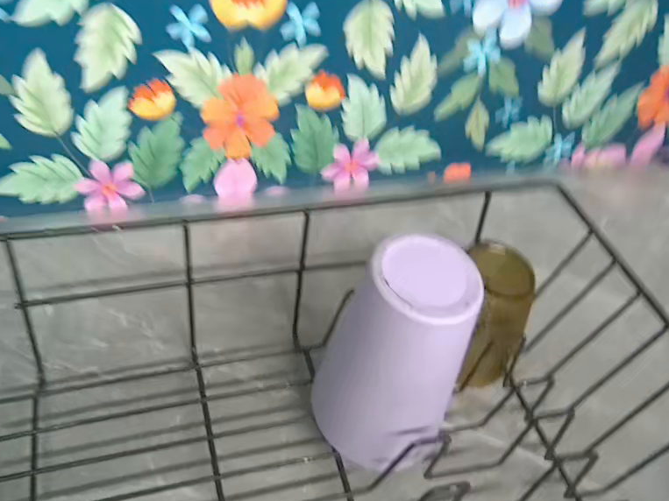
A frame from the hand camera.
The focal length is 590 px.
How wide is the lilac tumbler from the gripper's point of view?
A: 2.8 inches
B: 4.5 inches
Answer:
A: 2.8 inches
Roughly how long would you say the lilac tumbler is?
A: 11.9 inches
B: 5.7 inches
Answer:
B: 5.7 inches
